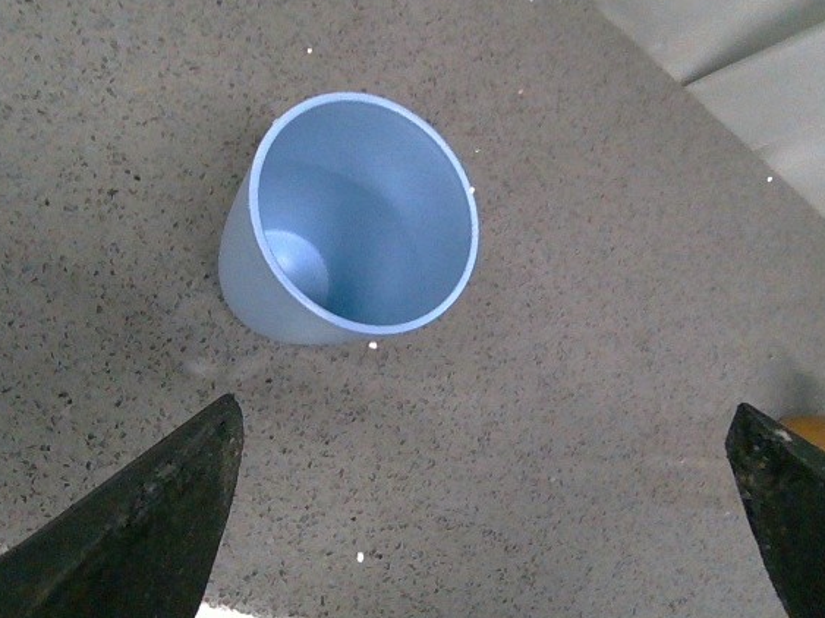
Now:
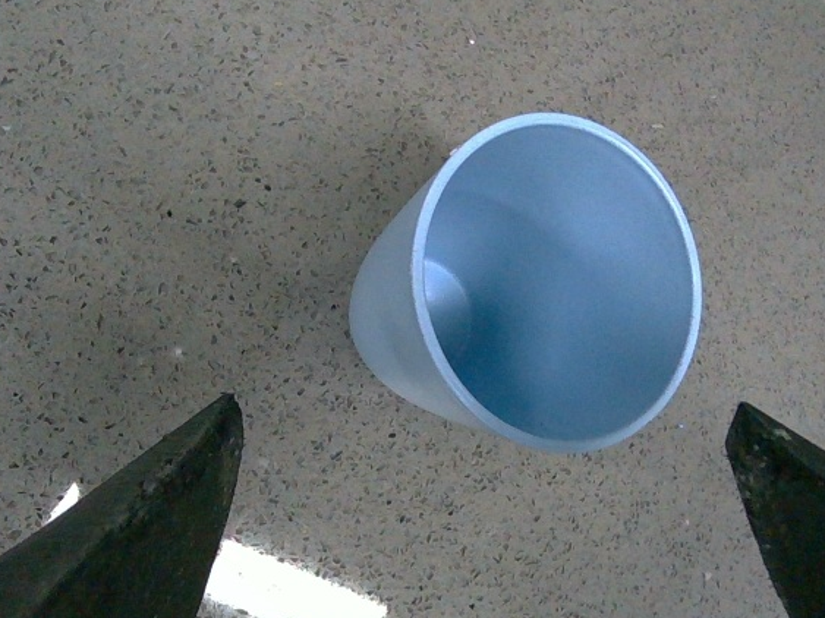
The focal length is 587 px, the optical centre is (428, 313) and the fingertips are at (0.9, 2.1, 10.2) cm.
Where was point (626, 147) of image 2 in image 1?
[410, 116]
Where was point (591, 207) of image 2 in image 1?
[397, 170]
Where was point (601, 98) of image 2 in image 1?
[425, 94]
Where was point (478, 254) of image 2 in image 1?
[323, 220]
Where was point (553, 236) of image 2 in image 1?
[377, 198]
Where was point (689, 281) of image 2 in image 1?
[470, 224]
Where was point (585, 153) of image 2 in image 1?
[380, 127]
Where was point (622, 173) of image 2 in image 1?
[411, 137]
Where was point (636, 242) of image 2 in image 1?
[432, 196]
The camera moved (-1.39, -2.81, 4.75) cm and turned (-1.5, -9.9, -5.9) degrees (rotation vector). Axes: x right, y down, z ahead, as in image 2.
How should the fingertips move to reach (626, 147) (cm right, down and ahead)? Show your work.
Match in image 1: (410, 116)
Lens distortion: small
Without the rotation = (410, 116) rotated by (1.5, 9.9, 5.9) degrees = (534, 101)
Parallax in x = 534 - 626 = -92 px
Pixels from centre = 534 - 428 = 106 px
Depth = (focal length * move right - pixels from centre * move ahead) / parallax = (587 * (-1.39) - 106 * 4.75) / (-92) = (-815.93 - 503.5) / (-92) = -1319.43 / (-92) = 14.3 cm
Right of the camera = (x - centre x) * depth / focal length = (626 - 428) * 14.3 / 587 = 4.8 cm
Down from the camera = (y - centre y) * depth / focal length = (147 - 313) * 14.3 / 587 = -4.0 cm
Offset = (right, down, depth) - fingertips = (4.8, -4.0, 14.3) - (0.9, 2.1, 10.2) = (3.9, -6.1, 4.1) cm
Between the fingers? no
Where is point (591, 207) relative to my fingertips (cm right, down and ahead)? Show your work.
Match in image 1: (397, 170)
Lens distortion: small
Without the rotation = (397, 170) rotated by (1.5, 9.9, 5.9) degrees = (515, 155)
Parallax in x = 515 - 591 = -76 px
Pixels from centre = 515 - 428 = 87 px
Depth = (focal length * move right - pixels from centre * move ahead) / parallax = (587 * (-1.39) - 87 * 4.75) / (-76) = (-815.93 - 413.25) / (-76) = -1229.18 / (-76) = 16.2 cm
Right of the camera = (x - centre x) * depth / focal length = (591 - 428) * 16.2 / 587 = 4.5 cm
Down from the camera = (y - centre y) * depth / focal length = (207 - 313) * 16.2 / 587 = -2.9 cm
Offset = (right, down, depth) - fingertips = (4.5, -2.9, 16.2) - (0.9, 2.1, 10.2) = (3.6, -5.0, 6.0) cm
Between the fingers? no
